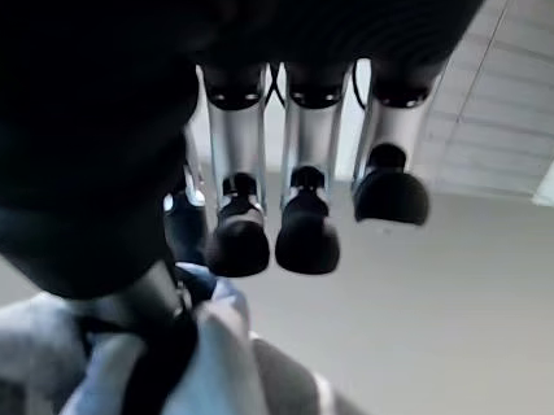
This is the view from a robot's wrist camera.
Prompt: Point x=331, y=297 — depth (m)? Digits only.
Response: 0.654

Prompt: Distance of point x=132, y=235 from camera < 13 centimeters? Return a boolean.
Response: True

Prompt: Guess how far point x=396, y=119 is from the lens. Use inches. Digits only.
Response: 4.8

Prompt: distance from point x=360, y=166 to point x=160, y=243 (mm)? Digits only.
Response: 73

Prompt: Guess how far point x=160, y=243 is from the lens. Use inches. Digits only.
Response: 3.4

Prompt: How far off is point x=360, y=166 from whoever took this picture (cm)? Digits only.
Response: 13.4

